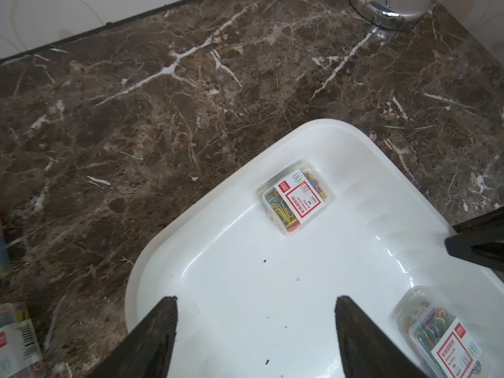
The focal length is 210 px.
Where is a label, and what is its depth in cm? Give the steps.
Position in the image: (294, 188)
Edge pixels: (287, 205), (312, 186)
Size in pixels = √((312 - 287)² + (205 - 186)²) = 31 px
True size ≈ 3.4 cm
Depth = focal length · true size / size in pixels = 210 · 3.4 / 31 = 23.0 cm
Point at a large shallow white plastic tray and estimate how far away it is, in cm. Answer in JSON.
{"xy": [256, 309], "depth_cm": 21.3}
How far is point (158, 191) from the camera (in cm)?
23.9
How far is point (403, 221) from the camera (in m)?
0.22
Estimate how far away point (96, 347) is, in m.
0.19
